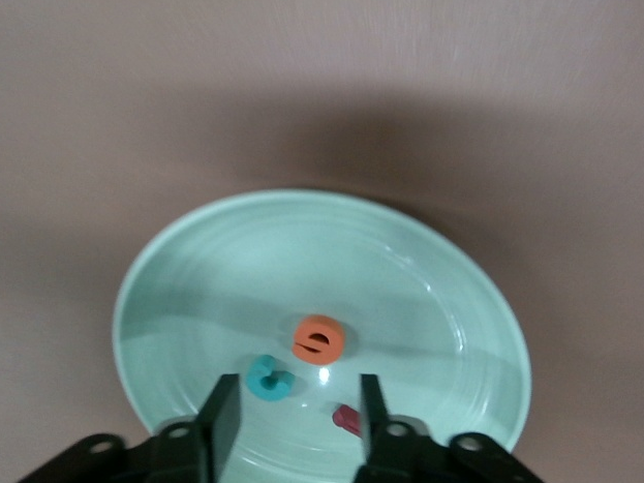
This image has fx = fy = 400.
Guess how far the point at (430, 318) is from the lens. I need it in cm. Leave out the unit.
19.1
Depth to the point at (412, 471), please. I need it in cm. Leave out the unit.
9.5
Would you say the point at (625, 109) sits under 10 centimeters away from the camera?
No.
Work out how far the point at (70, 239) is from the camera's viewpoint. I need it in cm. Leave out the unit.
20.9
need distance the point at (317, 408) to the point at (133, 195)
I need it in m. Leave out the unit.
0.149
